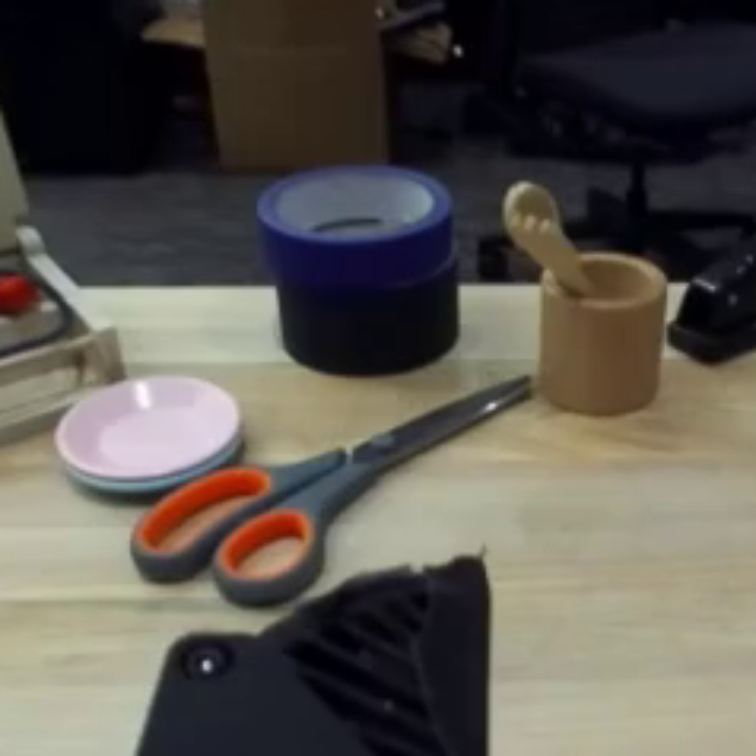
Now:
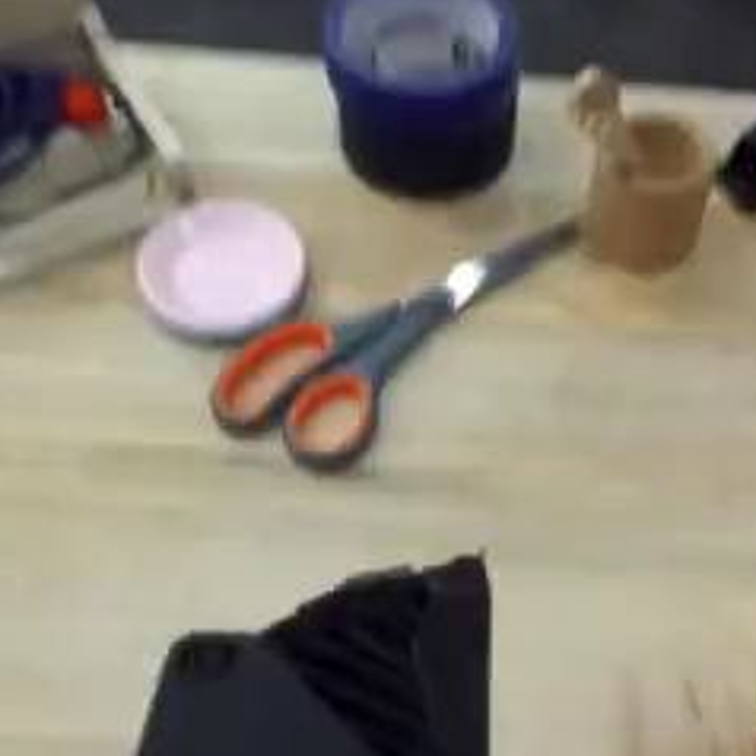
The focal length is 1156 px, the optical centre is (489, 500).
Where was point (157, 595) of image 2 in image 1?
[49, 743]
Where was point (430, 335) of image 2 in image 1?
[379, 479]
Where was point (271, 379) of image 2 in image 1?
[201, 521]
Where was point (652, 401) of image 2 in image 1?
[635, 519]
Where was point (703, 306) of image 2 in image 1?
[676, 437]
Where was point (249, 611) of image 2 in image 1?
hidden
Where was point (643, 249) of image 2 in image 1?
[603, 384]
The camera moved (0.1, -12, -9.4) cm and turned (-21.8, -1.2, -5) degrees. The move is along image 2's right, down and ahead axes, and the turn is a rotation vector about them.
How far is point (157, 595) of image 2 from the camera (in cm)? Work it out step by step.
Same point in image 1: (49, 743)
Lens distortion: small
Without the rotation = (49, 743) rotated by (21.8, 1.2, 5) degrees = (77, 260)
Shift in y = 260 - 595 = -335 px
Pixels from centre = 260 - 500 = -240 px
Depth = (focal length * move down - pixels from centre * move ahead) / shift = (1156 * (-12) - (-240) * (-9.4)) / (-335) = (-13872 - 2256) / (-335) = -16128 / (-335) = 48.1 cm
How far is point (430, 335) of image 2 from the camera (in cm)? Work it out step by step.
Same point in image 1: (379, 479)
Lens distortion: small
Without the rotation = (379, 479) rotated by (21.8, 1.2, 5) degrees = (418, 4)
Shift in y = 4 - 335 = -331 px
Pixels from centre = 4 - 500 = -496 px
Depth = (focal length * move down - pixels from centre * move ahead) / shift = (1156 * (-12) - (-496) * (-9.4)) / (-331) = (-13872 - 4662.4) / (-331) = -18534.4 / (-331) = 56.0 cm
